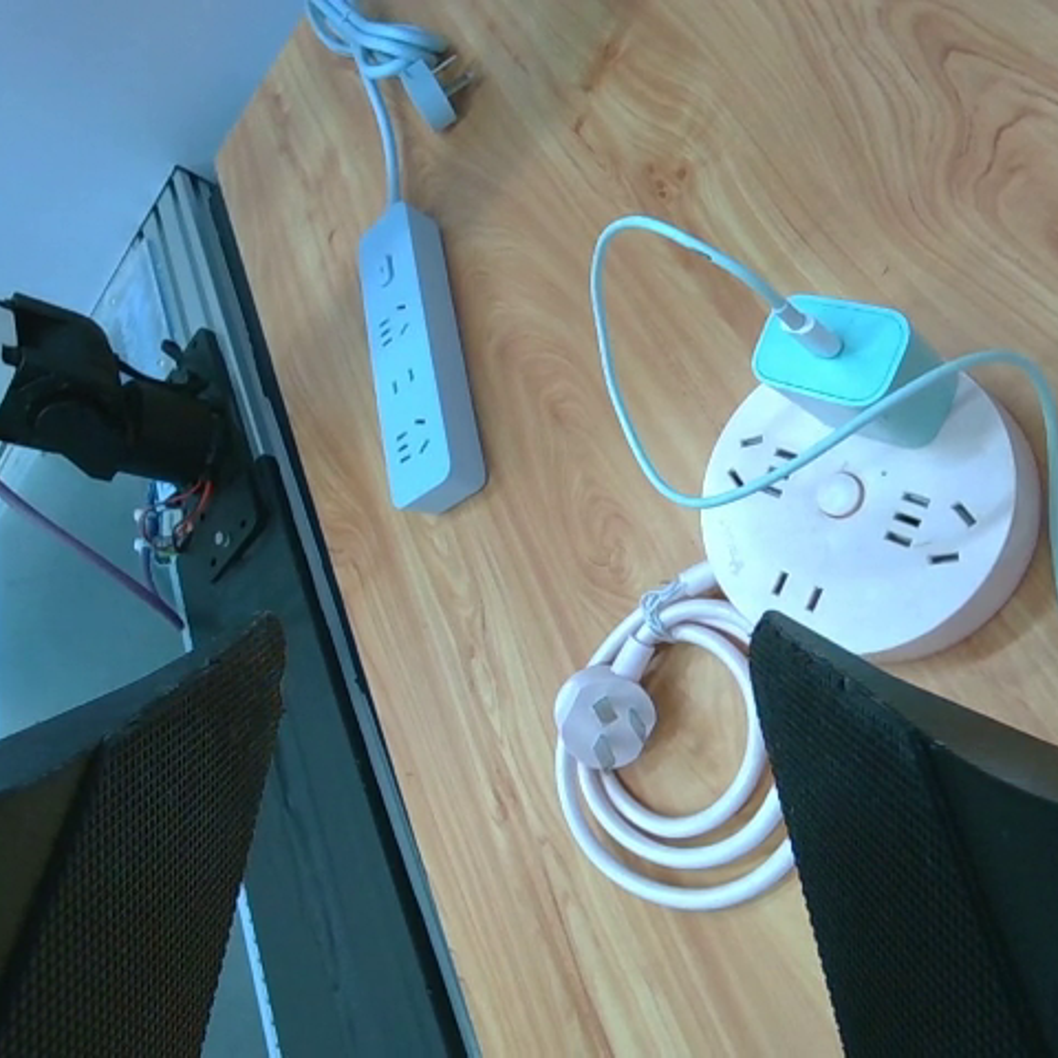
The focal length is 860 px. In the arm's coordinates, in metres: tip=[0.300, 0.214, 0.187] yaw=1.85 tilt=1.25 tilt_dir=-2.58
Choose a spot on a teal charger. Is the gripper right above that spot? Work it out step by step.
Teal charger: pixel (880, 358)
Spot straight below the gripper: (870, 701)
Offset right in the picture ≈ 0.038 m
Offset up in the picture ≈ 0.081 m
Picture right, in the arm's axes = (cos(yaw), sin(yaw)) = (cos(1.85), sin(1.85)) = (-0.276, 0.961)
Picture up, in the arm's axes = (-sin(yaw), cos(yaw)) = (-0.961, -0.276)
Move = offset right × picture right + offset up × picture up = 0.038 × (-0.276, 0.961) + 0.081 × (-0.961, -0.276) = (-0.088, 0.014) m
Target = tip + move = (0.300, 0.214) + (-0.088, 0.014) = (0.212, 0.228) m
Distance to move = √((-0.088)² + 0.014²) = 0.089 m
Lined up (within 0.02 m)? 0.089 ≥ 0.02, so no
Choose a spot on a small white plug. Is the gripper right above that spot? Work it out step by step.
Small white plug: pixel (607, 715)
Spot straight below the gripper: (870, 701)
Offset right in the picture ≈ -0.085 m
Offset up in the picture ≈ -0.002 m
Picture right, in the arm's axes = (cos(yaw), sin(yaw)) = (cos(1.85), sin(1.85)) = (-0.276, 0.961)
Picture up, in the arm's axes = (-sin(yaw), cos(yaw)) = (-0.961, -0.276)
Move = offset right × picture right + offset up × picture up = -0.085 × (-0.276, 0.961) + (-0.002) × (-0.961, -0.276) = (0.025, -0.081) m
Target = tip + move = (0.300, 0.214) + (0.025, -0.081) = (0.325, 0.133) m
Distance to move = √(0.025² + (-0.081)²) = 0.085 m
Lined up (within 0.02 m)? 0.085 ≥ 0.02, so no
